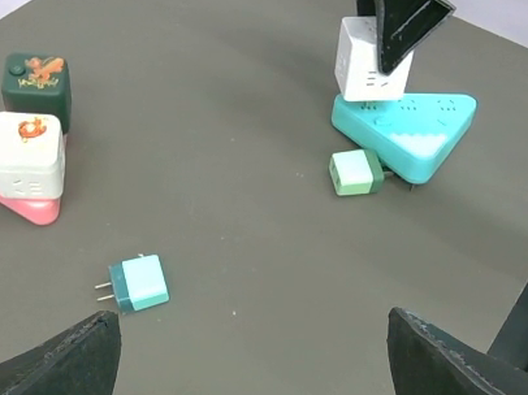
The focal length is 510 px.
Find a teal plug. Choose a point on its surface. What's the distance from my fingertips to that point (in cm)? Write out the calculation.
Where the fingertips would meet: at (251, 322), depth ≈ 14.9 cm
Teal plug: at (135, 282), depth ≈ 44.1 cm
Forward = object depth − fingertip depth = 44.1 − 14.9 = 29.2 cm
Right of the fingertips ≈ -9.9 cm
Down from the fingertips ≈ 0.3 cm
Total distance = √(forward² + right² + down²) = √(29.2² + (-9.9)² + 0.3²) = 30.8 cm
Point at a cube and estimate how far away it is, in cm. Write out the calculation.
Pixel: (355, 170)
Edges: (331, 174), (383, 170)
Size in the image = √((383 − 331)² + (174 − 170)²) = 52 px
True size ≈ 5.1 cm
Distance = focal length × true size ÷ size in the image = 510 × 5.1 ÷ 52 = 50.0 cm
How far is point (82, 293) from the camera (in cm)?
46.5
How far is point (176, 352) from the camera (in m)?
0.436
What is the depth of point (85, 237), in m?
0.494
